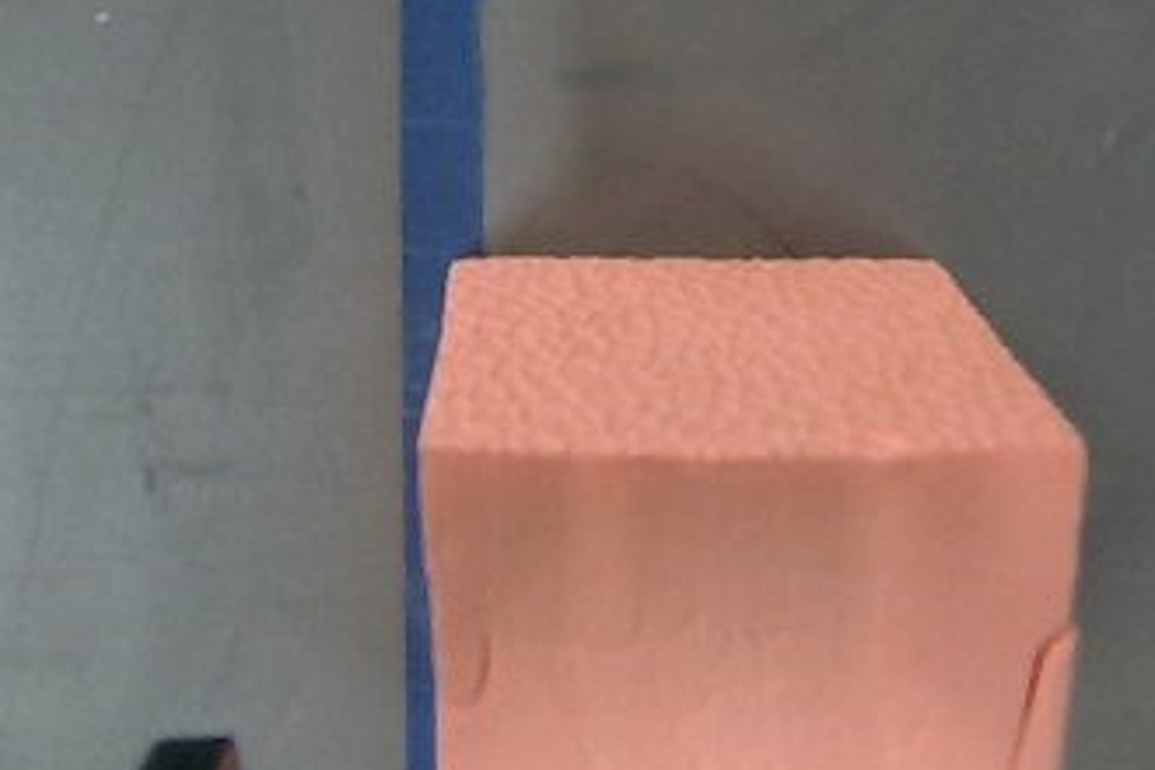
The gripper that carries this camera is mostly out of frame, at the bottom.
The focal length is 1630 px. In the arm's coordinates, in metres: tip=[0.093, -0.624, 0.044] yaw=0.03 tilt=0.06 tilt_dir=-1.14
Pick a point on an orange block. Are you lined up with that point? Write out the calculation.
Orange block: pixel (757, 505)
Going straight down, the gripper lands at: (727, 766)
Offset right in the image: about 0.002 m
Offset up in the image: about 0.032 m
Image right, in the arm's axes = (cos(yaw), sin(yaw)) = (cos(0.03), sin(0.03)) = (1.000, 0.030)
Image up, in the arm's axes = (-sin(yaw), cos(yaw)) = (-0.030, 1.000)
Move = offset right * image right + offset up * image up = 0.002 * (1.000, 0.030) + 0.032 * (-0.030, 1.000) = (0.001, 0.032) m
Target = tip + move = (0.093, -0.624) + (0.001, 0.032) = (0.094, -0.592) m
Distance to move = sqrt(0.001^2 + 0.032^2) = 0.032 m
Lined up (within 0.02 m)? 0.032 >= 0.02, so no
